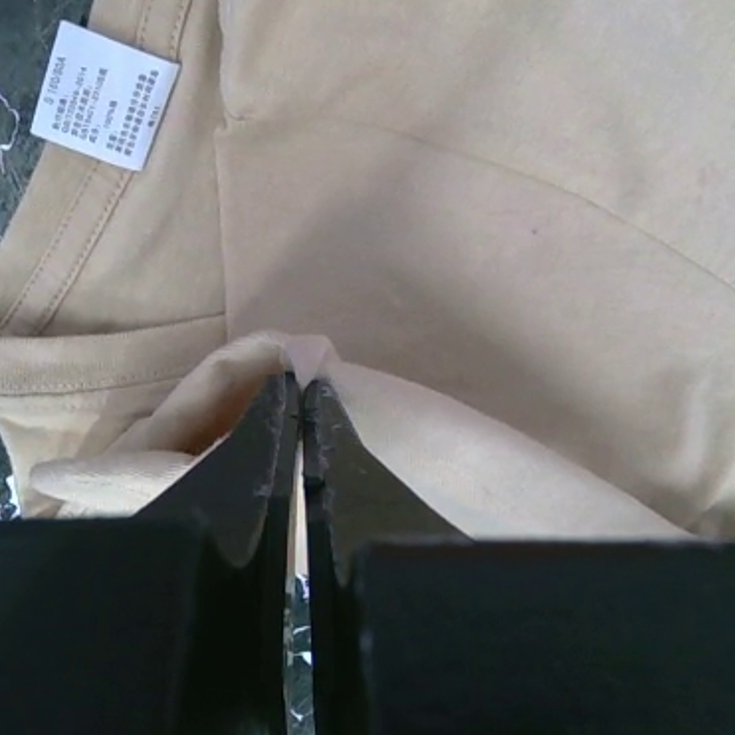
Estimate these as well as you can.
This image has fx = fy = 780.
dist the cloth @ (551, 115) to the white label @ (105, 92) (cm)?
11.4
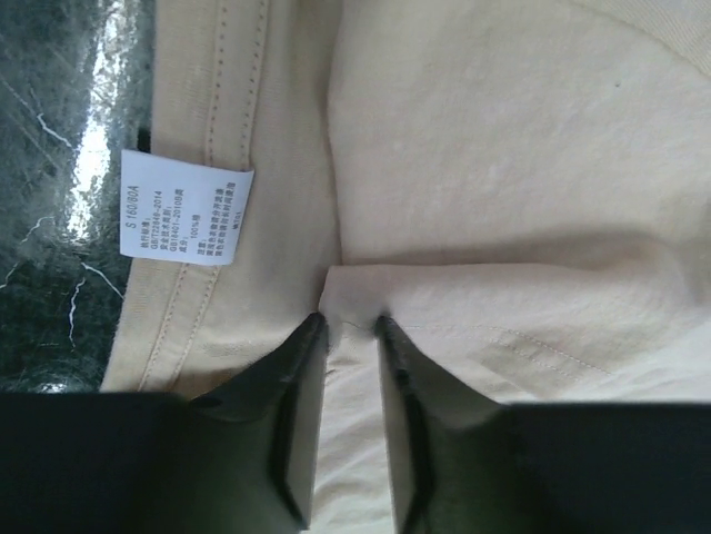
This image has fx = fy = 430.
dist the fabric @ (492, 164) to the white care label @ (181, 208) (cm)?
9.4
